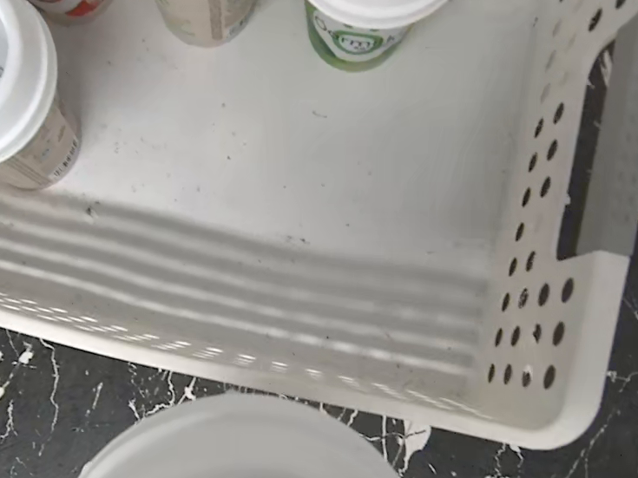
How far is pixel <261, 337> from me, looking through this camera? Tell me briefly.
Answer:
The camera is separated from pixel <261, 337> by 27.7 cm.
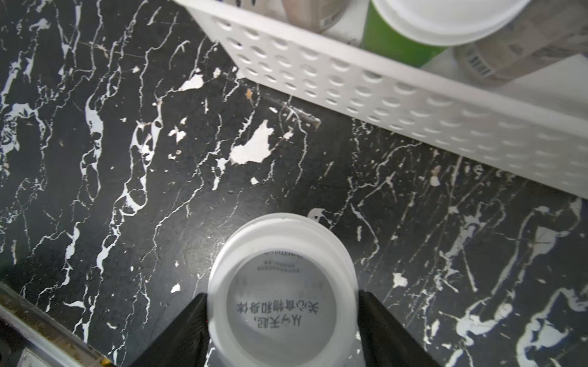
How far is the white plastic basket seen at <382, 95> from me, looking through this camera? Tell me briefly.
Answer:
The camera is separated from the white plastic basket seen at <382, 95> by 10.0 cm.
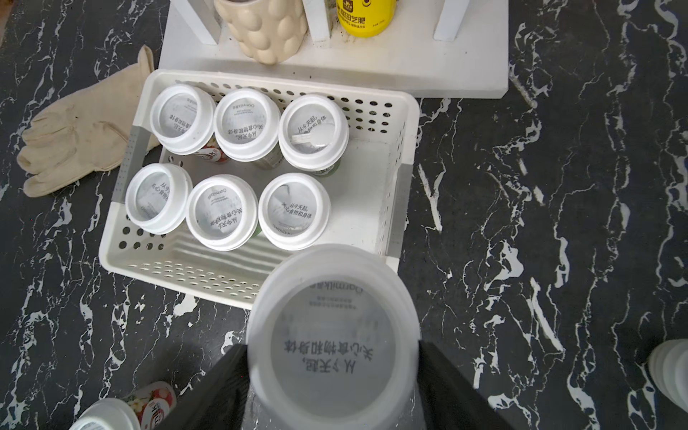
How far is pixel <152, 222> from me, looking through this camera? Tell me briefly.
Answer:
The camera is separated from pixel <152, 222> by 23.8 cm.
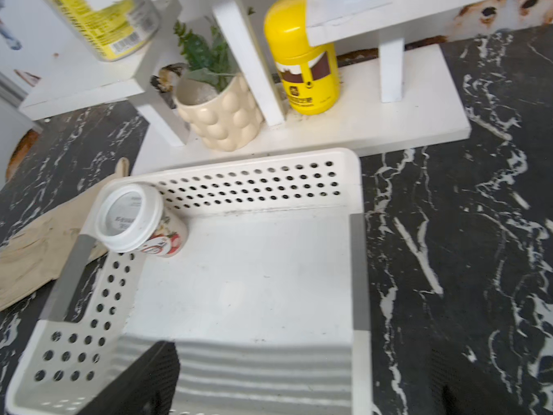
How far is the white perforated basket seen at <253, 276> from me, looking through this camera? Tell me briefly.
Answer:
The camera is separated from the white perforated basket seen at <253, 276> by 31.2 cm.
